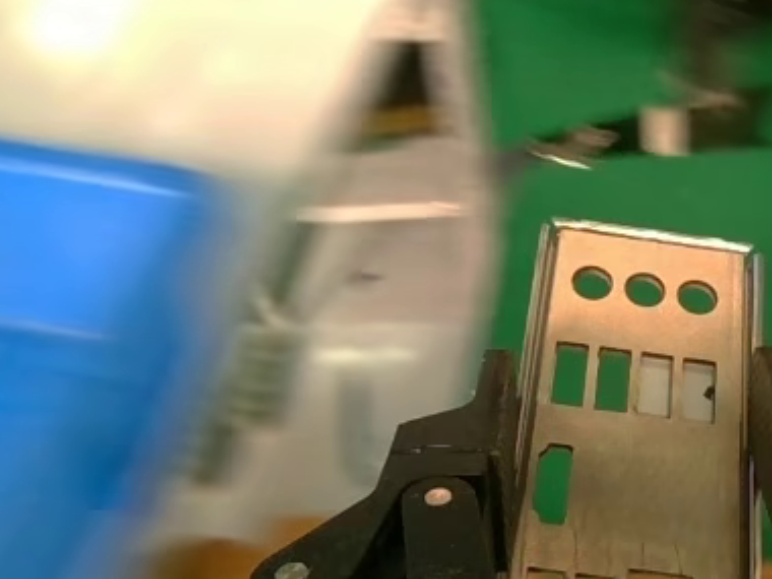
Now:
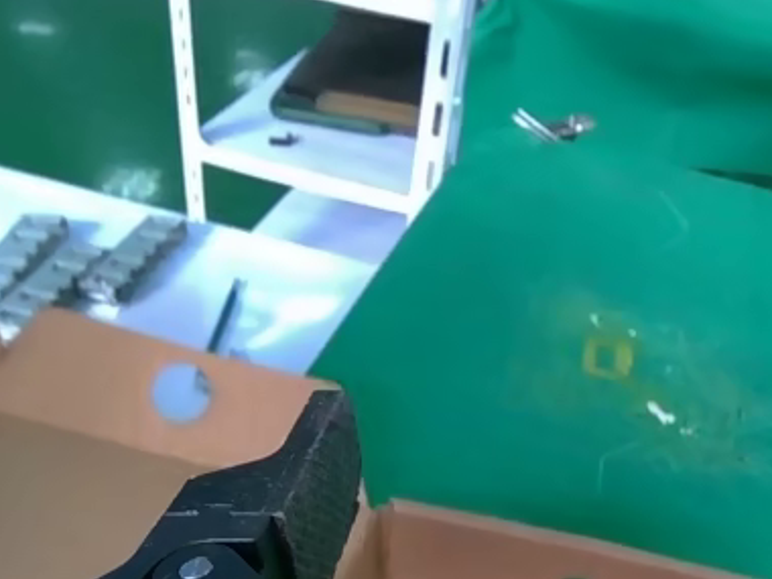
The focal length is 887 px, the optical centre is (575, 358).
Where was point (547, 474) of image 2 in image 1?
hidden
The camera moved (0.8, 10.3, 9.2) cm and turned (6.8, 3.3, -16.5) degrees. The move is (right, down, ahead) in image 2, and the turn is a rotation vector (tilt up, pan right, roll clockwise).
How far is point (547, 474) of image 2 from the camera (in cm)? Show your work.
Match in image 1: hidden, so can't triangulate
Depth ≈ 47.2 cm
